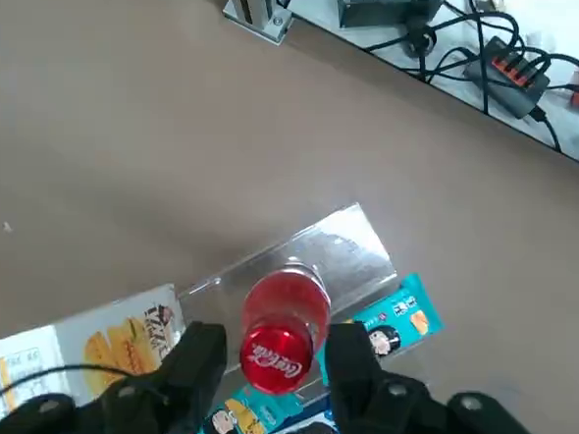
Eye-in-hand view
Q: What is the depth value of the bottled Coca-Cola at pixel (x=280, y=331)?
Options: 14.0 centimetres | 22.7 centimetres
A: 14.0 centimetres
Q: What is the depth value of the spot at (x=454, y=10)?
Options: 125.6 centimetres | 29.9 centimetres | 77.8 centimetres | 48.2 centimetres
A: 48.2 centimetres
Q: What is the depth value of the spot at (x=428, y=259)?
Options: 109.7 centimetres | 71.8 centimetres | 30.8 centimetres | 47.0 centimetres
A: 47.0 centimetres
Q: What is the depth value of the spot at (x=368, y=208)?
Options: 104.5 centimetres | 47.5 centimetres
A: 47.5 centimetres
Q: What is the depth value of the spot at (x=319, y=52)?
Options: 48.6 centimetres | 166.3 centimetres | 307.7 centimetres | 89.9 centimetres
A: 48.6 centimetres
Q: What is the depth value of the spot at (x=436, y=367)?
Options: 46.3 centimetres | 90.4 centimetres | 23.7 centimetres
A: 46.3 centimetres
